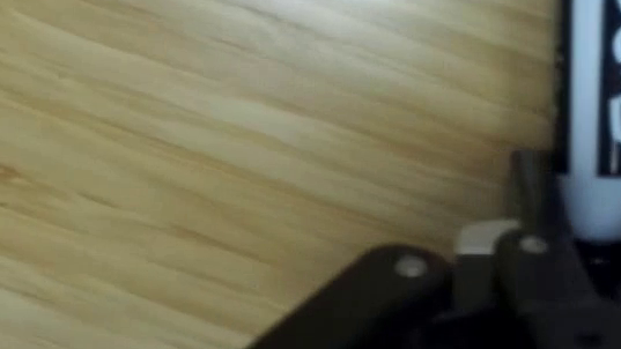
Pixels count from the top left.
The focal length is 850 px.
does the surface at <278, 238> exceed 13 centimetres in distance from the camera
Return a boolean.
True
Can you measure the surface at <118, 240> to the surface at <418, 242>, in centimetres?
5.9 centimetres.
what depth is the surface at <376, 123> at
(Unit: centimetres)
16.6 centimetres.
For the log: distance between the surface at <376, 123> and the surface at <91, 95>, in centimetres?
5.6 centimetres.
Based on this photo, what's the distance between the surface at <208, 155> and the surface at <278, 238>, in centimetres?
2.1 centimetres.
Would you say the surface at <208, 155> sits under 33 centimetres away from the camera? Return a boolean.
True
